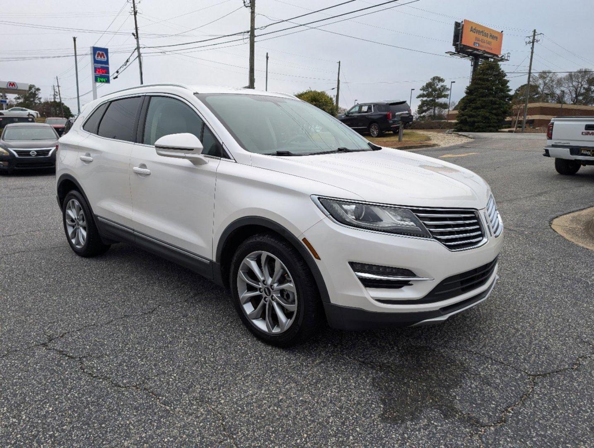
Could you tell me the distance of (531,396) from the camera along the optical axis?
2.57 m

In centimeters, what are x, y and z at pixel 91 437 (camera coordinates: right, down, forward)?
(-101, 105, 222)

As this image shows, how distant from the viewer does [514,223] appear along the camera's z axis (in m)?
6.65

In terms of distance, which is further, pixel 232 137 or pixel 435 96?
pixel 435 96

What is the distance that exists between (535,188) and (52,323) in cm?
950

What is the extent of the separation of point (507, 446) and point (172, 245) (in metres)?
2.64

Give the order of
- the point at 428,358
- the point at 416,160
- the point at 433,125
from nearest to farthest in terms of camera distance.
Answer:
1. the point at 428,358
2. the point at 416,160
3. the point at 433,125

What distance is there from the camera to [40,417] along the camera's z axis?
2.35 metres

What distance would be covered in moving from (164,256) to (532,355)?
2.84 metres

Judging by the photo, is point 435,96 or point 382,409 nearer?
point 382,409

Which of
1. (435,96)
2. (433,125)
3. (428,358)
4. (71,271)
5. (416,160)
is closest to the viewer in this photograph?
(428,358)

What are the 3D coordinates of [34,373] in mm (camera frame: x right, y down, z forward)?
(-1595, 910, 2746)

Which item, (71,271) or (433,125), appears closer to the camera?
(71,271)

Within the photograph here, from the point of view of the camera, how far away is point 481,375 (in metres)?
2.77

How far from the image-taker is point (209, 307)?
12.2ft

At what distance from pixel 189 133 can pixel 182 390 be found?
1824 mm

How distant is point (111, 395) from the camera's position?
2549 millimetres

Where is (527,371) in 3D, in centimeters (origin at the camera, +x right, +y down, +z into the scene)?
(144, 92, 283)

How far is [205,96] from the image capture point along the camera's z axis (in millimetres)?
3635

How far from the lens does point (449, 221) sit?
268 cm

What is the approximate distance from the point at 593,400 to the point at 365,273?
1.47m

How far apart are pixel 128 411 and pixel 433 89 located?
243 feet

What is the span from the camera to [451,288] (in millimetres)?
2680
